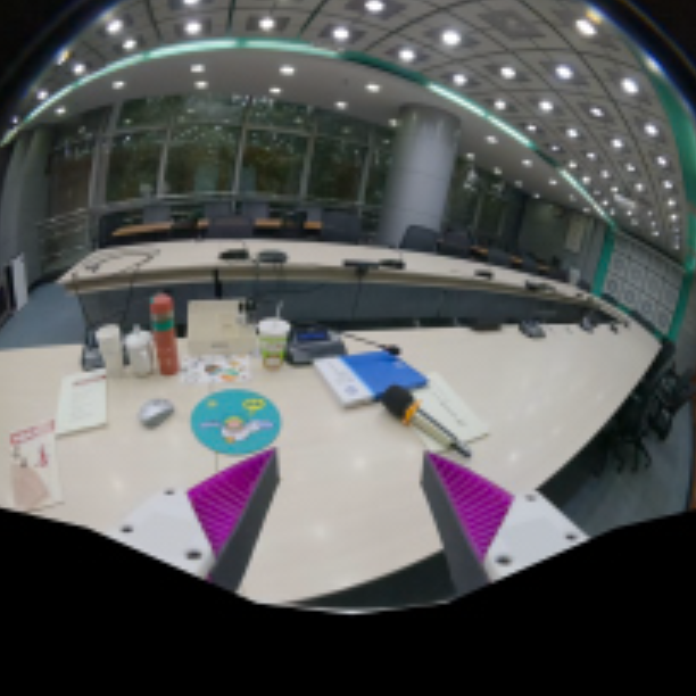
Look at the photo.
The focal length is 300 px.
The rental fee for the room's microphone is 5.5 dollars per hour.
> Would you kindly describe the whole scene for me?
This is a large meeting room with long, pale tables, dark chairs, a thick round column and many bright lights on a patterned ceiling. The nearest table holds a computer mouse, a round mat, a microphone, papers, a cup and some bottles. Two gripper fingers reach in from the bottom of the view.
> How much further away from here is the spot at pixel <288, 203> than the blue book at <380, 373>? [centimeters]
423.7
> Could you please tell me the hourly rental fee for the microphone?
5.5 dollars per hour
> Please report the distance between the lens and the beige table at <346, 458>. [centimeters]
61.7
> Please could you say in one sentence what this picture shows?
It shows a wide-angle view of a conference room, with a gripper in front of a pale table holding various everyday items.
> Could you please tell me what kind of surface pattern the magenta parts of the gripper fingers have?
They have a pattern of parallel ridges or stripes.
